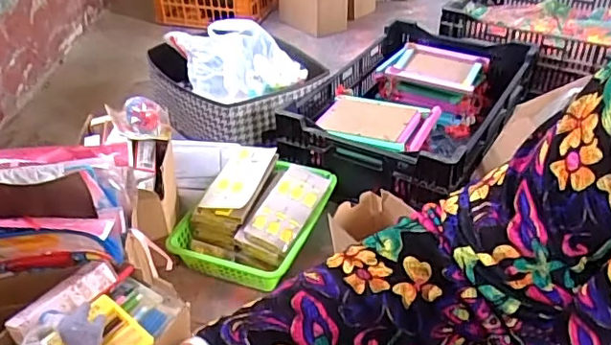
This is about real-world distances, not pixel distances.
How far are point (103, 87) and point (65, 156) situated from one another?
1.08 m

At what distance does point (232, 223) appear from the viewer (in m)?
1.04

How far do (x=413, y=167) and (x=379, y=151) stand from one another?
7.7cm

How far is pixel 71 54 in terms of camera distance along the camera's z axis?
200.9cm

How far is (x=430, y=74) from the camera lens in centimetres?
145.9

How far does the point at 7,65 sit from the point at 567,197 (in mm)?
1739

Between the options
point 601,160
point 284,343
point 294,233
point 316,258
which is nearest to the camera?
point 601,160

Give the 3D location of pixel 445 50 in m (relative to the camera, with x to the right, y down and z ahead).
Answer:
(0.380, -0.331, 1.513)

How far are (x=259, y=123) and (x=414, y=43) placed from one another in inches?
20.65

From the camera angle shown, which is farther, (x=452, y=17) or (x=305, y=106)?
(x=452, y=17)

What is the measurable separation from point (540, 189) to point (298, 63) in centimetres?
117.0

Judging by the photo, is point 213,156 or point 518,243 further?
point 213,156

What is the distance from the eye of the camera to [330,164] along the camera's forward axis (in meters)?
1.19

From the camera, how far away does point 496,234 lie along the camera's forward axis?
30.9 cm

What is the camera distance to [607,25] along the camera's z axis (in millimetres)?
1558

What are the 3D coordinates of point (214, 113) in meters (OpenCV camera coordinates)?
(-0.206, -0.134, 1.268)

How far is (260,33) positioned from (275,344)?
1.25 metres

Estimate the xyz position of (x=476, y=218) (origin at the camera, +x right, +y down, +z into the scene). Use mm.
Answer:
(100, 27, 327)

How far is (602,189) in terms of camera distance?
248 millimetres

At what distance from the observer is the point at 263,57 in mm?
1400

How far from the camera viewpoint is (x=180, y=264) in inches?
42.12

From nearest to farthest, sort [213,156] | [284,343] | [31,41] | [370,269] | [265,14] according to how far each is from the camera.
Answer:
1. [284,343]
2. [370,269]
3. [213,156]
4. [31,41]
5. [265,14]

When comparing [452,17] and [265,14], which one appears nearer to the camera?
[452,17]
